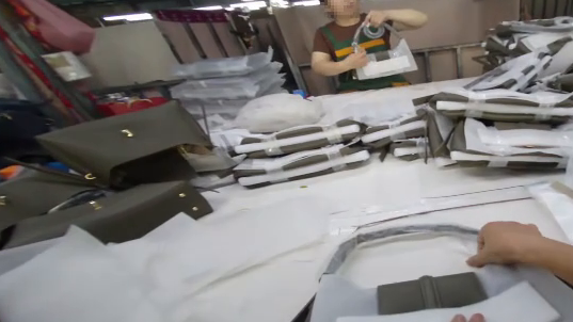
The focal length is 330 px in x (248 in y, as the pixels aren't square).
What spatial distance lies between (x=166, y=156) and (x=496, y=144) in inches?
32.59

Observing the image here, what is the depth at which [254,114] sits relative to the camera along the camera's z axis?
1.241 metres

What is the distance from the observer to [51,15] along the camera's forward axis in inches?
55.08

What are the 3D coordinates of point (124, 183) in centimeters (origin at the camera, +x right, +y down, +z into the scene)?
(-36.9, 7.7, 100.7)

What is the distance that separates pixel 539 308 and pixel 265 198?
63.0 cm

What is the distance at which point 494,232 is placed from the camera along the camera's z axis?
0.363m

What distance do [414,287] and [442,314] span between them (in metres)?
0.060

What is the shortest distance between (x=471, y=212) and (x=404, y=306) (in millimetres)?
280

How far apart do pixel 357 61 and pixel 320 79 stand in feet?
3.475

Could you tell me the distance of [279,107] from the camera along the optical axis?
123.9cm

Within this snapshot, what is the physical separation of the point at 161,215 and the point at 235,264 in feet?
0.779

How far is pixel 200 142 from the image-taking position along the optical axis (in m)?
0.939

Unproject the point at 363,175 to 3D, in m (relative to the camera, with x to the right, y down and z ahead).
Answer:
(0.181, 0.045, 0.794)

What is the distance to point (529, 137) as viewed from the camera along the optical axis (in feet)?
1.898

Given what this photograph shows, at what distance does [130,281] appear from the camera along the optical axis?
0.542m

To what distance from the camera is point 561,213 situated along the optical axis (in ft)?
1.406

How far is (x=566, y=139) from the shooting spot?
54.9 cm

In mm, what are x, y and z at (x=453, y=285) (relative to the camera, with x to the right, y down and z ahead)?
(195, 203, 358)
